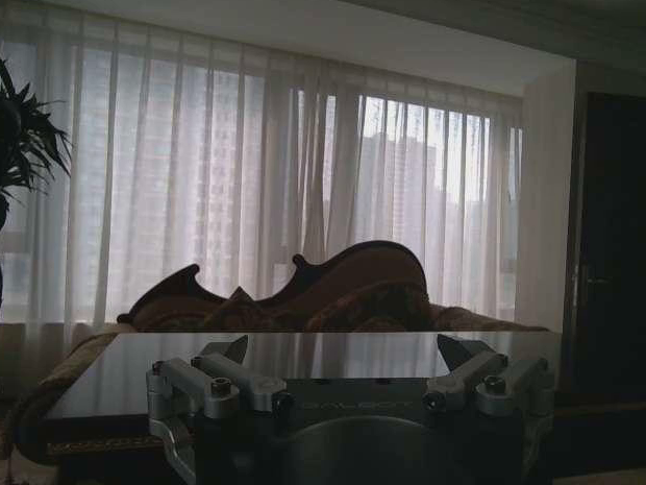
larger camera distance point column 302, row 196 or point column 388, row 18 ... Point column 302, row 196.
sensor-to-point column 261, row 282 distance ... 2.78 m.
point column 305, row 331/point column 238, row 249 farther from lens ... Point column 238, row 249.
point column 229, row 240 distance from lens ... 2.72 m.
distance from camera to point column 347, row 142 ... 2.98 m.
